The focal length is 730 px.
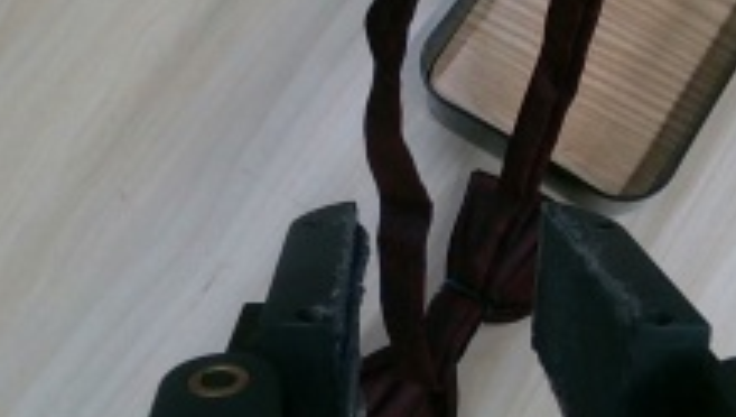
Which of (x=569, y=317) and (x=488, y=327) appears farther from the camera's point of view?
(x=488, y=327)

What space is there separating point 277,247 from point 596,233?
20.4 centimetres

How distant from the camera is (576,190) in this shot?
0.26 metres

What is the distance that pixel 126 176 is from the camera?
0.988 ft

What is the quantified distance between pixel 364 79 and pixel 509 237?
93 millimetres

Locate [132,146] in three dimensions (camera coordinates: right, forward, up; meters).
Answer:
(-0.097, 0.304, 0.026)

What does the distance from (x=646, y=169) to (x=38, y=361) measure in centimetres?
24.7

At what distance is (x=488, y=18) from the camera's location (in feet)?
0.95

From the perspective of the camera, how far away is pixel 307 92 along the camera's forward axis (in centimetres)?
30.0

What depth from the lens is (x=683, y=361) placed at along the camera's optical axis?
73 mm

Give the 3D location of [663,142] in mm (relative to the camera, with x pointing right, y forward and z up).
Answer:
(112, 272, 25)

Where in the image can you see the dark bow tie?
(431, 334)

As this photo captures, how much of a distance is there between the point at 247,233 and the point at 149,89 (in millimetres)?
77

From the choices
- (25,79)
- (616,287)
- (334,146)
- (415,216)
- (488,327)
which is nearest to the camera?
(616,287)

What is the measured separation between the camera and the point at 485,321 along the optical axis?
0.26 m

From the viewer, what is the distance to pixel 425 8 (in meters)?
0.30

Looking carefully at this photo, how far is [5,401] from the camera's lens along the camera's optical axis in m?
0.29

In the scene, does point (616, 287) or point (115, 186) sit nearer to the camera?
point (616, 287)
